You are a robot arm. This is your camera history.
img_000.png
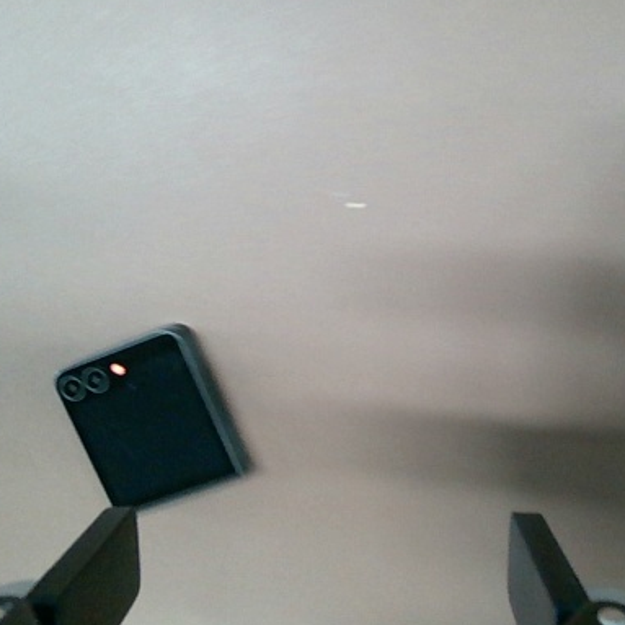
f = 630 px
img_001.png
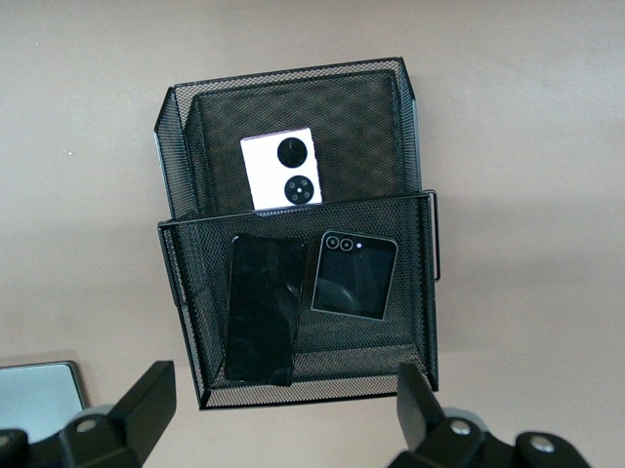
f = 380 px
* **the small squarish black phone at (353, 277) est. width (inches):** 2.7
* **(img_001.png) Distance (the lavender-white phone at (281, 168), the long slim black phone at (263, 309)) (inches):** 5.7
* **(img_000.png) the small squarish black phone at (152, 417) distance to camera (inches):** 12.1
